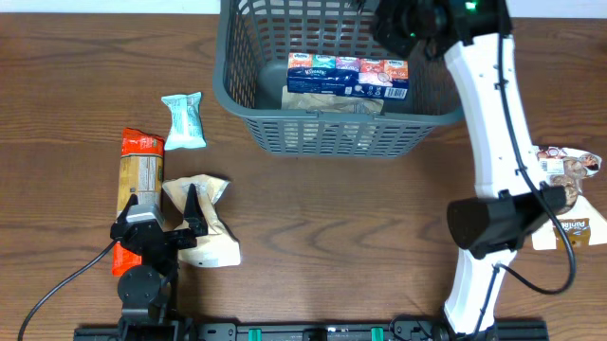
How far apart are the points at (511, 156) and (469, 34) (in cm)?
14.5
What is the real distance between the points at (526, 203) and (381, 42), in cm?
30.8
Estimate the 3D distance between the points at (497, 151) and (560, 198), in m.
0.09
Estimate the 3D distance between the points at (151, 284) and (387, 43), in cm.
48.7
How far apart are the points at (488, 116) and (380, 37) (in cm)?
23.9
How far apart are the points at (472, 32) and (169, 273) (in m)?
0.54
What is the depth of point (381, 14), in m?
0.67
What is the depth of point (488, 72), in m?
0.48
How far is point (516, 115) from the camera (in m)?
0.48
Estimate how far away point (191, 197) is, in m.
0.72
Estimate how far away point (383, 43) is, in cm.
65.7
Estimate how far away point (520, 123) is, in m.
0.48
